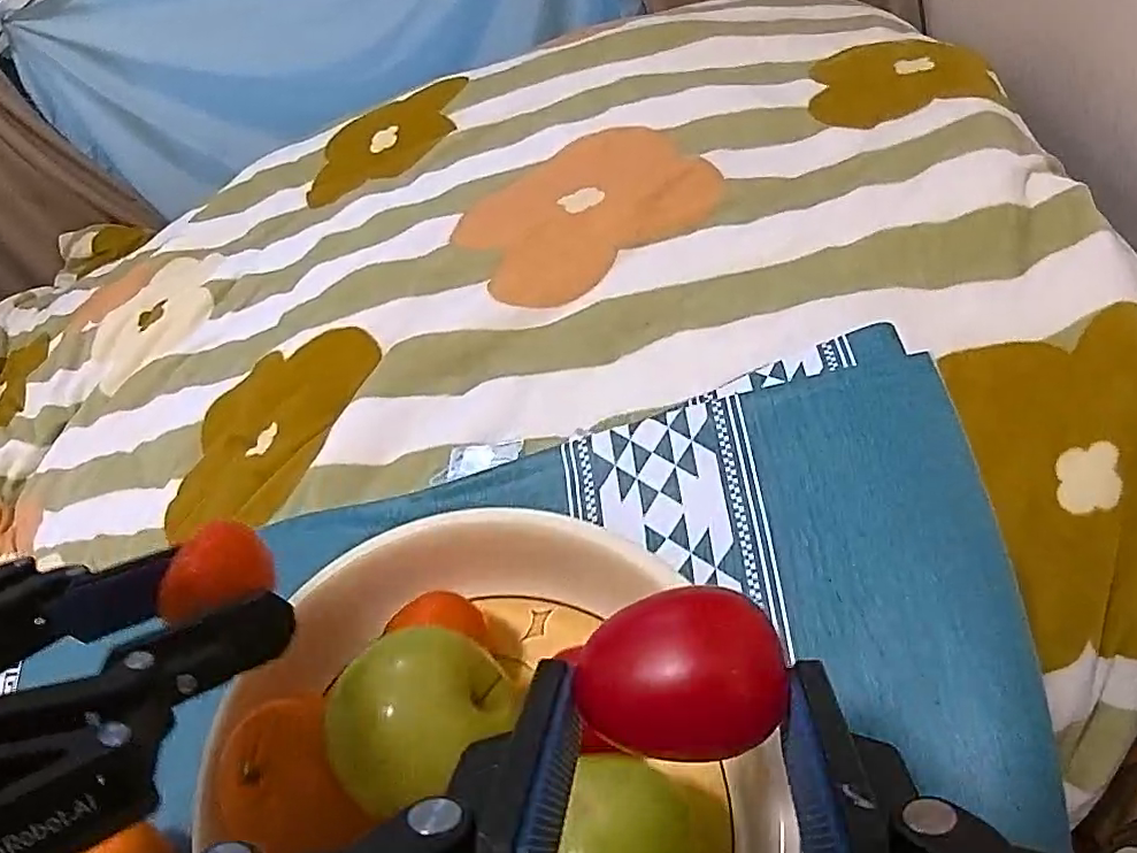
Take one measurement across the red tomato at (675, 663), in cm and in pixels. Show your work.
True size ≈ 2.9 cm
Opposite edges: (653, 595), (708, 761)
Apparent size = √((708 − 653)² + (761 − 595)²) = 175 px
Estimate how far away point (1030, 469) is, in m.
0.408
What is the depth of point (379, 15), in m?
1.038
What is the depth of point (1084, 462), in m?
0.395
